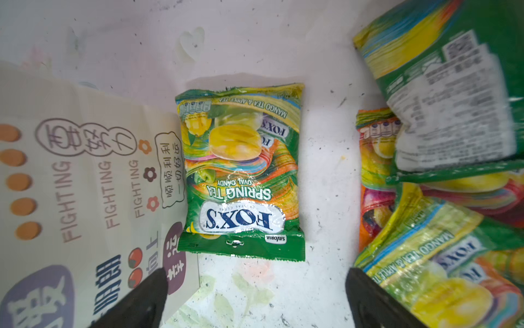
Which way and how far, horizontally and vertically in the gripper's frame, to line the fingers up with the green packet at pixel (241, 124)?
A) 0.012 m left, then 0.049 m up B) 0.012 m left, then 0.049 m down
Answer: A
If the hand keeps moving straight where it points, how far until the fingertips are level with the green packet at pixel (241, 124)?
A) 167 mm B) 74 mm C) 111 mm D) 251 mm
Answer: C
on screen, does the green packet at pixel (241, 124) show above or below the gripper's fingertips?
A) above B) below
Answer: A
